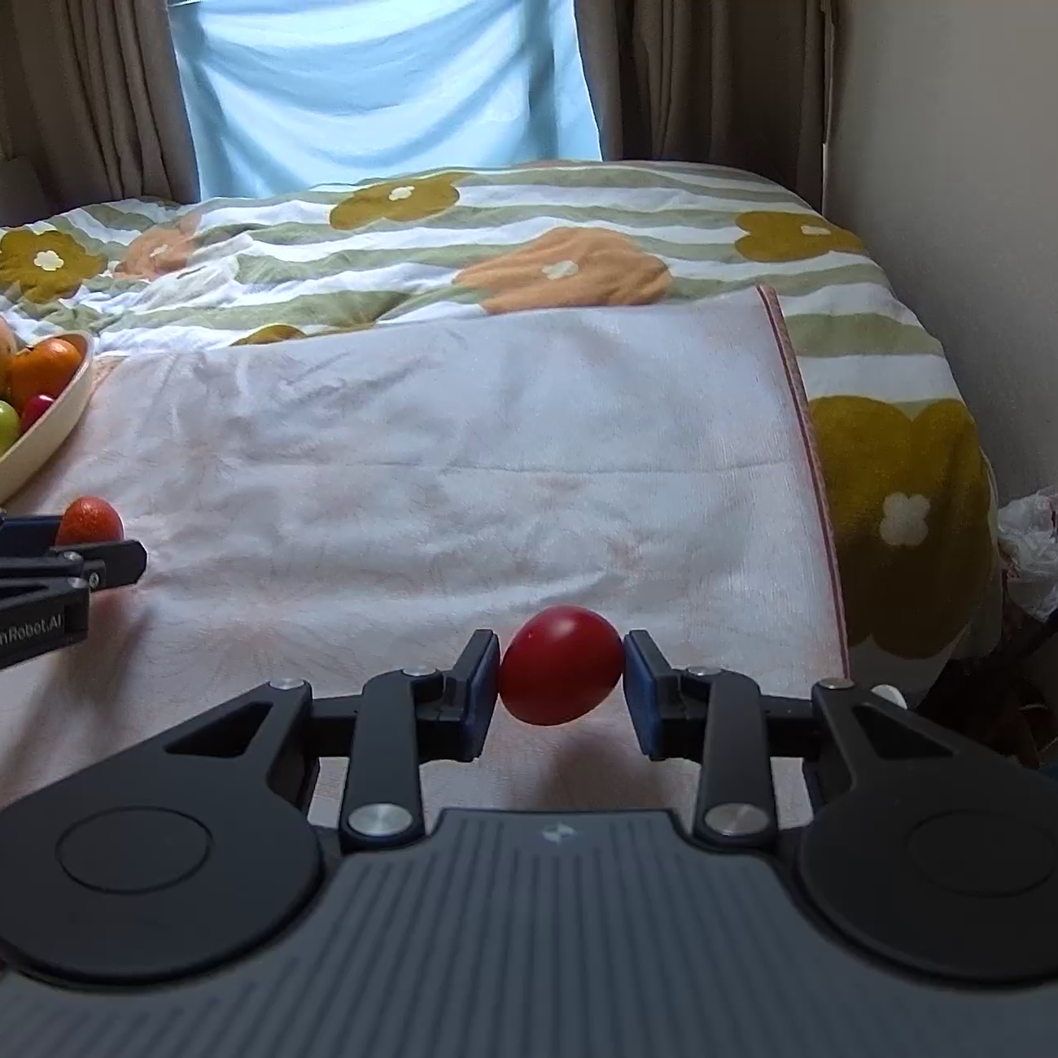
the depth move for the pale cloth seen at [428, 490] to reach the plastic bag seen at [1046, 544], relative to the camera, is farther
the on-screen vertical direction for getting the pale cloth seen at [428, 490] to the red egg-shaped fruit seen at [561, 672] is down
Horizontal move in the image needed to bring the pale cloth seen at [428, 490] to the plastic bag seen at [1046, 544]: right.
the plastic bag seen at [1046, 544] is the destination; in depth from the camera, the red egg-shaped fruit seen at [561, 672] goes farther
